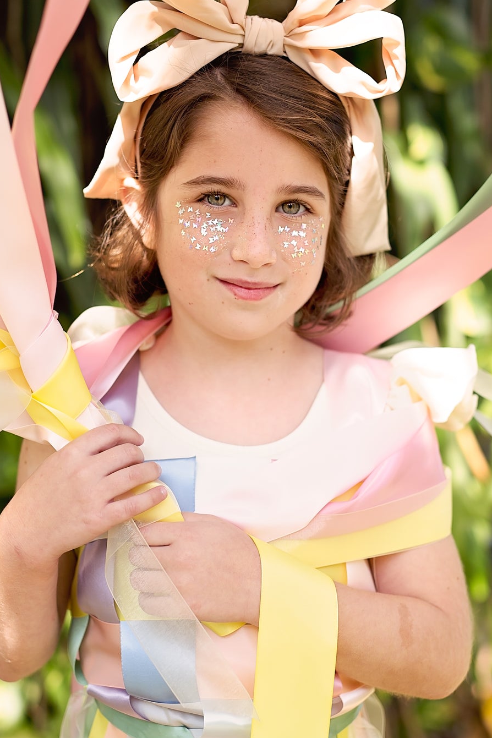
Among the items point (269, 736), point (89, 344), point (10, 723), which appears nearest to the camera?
point (269, 736)

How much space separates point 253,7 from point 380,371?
0.86 meters

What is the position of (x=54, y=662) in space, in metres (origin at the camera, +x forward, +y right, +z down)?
(1.42, -0.29, 0.45)

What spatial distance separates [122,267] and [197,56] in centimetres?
21

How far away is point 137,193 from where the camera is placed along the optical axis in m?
0.77

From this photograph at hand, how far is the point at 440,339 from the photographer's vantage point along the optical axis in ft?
5.01

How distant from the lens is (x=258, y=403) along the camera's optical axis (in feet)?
2.51

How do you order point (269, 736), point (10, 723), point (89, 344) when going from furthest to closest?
1. point (10, 723)
2. point (89, 344)
3. point (269, 736)

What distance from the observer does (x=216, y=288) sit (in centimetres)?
69

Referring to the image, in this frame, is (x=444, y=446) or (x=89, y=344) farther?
(x=444, y=446)

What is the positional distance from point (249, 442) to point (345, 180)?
227 mm

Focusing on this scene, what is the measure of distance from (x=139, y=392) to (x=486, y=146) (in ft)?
3.56

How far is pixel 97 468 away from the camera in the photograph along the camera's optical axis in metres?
0.63

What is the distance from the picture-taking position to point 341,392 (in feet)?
2.59

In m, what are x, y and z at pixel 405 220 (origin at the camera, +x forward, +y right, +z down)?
(1.47, 0.25, -0.23)

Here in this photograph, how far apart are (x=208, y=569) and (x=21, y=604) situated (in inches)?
5.9

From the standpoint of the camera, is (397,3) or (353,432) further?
(397,3)

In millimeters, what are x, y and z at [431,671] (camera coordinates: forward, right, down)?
(710, 141, 230)

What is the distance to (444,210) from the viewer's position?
140 cm

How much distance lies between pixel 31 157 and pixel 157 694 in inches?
15.1

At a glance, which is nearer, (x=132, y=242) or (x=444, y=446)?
(x=132, y=242)

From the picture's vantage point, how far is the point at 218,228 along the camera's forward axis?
2.22 feet

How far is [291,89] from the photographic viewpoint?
701 millimetres
